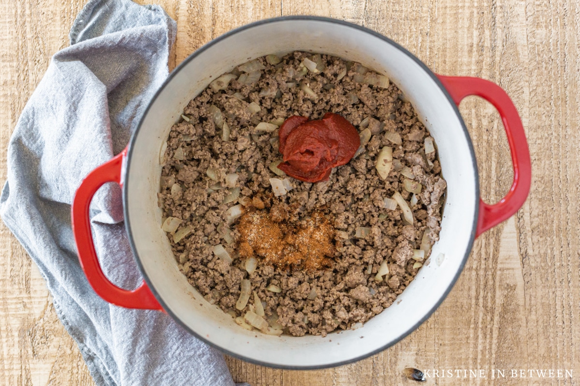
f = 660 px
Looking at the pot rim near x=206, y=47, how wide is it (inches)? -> 10.0 inches wide.
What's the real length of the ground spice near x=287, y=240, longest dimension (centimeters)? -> Maybe 8.0 centimeters.
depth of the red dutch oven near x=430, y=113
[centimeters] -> Roughly 51.1 centimeters.
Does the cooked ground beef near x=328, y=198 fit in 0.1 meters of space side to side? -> nope
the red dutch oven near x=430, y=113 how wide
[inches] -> Close to 13.7 inches.
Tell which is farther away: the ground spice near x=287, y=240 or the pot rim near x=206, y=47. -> The ground spice, by depth.
